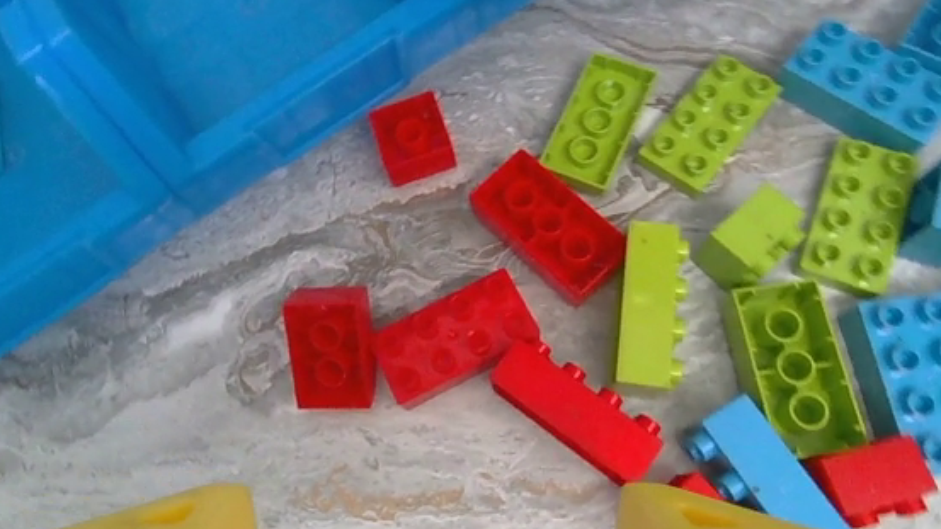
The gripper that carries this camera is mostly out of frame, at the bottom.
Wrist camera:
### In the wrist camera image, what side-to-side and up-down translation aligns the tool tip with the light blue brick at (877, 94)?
7.1 in to the right, 0.8 in up

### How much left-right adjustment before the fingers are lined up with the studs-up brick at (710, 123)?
4.8 in to the right

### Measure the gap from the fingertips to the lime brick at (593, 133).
9.3 in

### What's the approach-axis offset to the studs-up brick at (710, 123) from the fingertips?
8.8 in

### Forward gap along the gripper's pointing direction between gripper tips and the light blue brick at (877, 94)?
8.2 in

